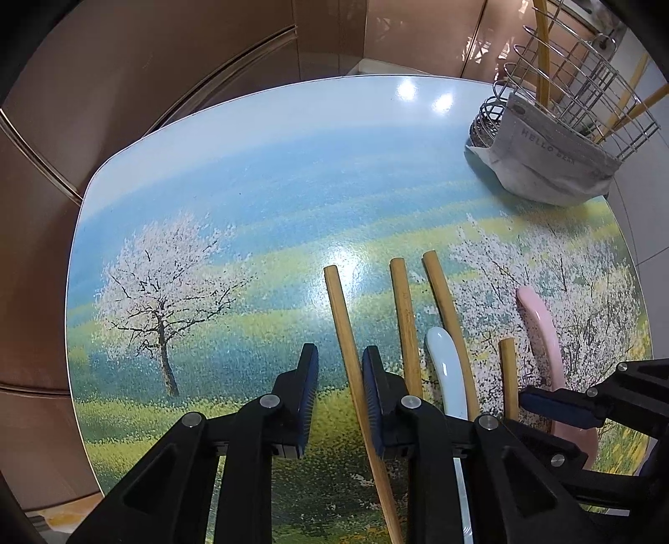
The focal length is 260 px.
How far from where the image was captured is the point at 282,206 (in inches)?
5.99

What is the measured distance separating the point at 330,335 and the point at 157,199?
0.167m

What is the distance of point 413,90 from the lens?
0.649ft

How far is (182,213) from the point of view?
0.151m

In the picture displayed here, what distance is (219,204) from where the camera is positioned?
6.01 inches

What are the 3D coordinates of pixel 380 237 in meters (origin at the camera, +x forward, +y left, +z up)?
(0.147, -0.024, 0.027)

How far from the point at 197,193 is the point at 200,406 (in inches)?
5.51

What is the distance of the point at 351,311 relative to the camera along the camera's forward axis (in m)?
0.134

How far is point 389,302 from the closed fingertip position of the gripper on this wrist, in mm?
37

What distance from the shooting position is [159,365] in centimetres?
12.1

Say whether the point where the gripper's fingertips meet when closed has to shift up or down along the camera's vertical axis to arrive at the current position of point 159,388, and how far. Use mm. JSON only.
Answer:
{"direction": "down", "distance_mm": 27}

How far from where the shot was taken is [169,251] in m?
0.143

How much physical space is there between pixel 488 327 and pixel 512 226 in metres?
0.080

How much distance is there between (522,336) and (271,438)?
15.1 cm

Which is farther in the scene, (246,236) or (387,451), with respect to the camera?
(246,236)

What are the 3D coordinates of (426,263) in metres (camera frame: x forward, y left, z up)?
(0.141, -0.050, 0.013)

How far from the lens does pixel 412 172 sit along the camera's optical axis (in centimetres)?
16.2

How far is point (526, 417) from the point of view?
0.113m

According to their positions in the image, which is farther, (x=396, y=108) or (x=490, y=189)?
(x=396, y=108)

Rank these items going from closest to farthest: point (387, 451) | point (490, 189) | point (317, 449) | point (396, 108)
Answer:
1. point (387, 451)
2. point (317, 449)
3. point (490, 189)
4. point (396, 108)

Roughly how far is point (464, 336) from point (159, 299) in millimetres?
184

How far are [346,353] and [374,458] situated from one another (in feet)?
0.190

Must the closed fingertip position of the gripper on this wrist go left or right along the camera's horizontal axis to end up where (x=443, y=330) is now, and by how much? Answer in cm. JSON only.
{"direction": "right", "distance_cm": 5.5}

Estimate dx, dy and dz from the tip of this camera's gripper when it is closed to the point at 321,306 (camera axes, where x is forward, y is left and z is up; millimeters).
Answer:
(4, 9, 23)

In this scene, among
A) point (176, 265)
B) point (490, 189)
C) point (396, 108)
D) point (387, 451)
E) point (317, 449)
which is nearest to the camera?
point (387, 451)

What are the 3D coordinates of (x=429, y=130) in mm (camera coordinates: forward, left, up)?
(178, -75, 129)

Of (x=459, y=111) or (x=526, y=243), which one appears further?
(x=459, y=111)
